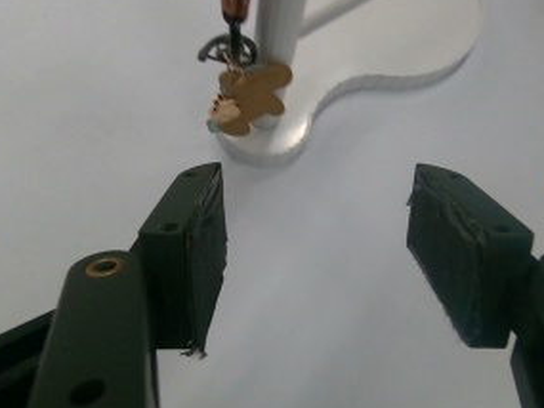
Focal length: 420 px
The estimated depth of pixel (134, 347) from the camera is 2.3 inches.
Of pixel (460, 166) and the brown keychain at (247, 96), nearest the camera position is the brown keychain at (247, 96).
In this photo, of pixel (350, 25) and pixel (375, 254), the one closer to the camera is pixel (375, 254).
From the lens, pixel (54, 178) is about 9.4 inches away.
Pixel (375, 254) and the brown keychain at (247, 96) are 4.7 inches apart.
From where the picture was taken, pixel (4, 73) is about 10.1 inches away.
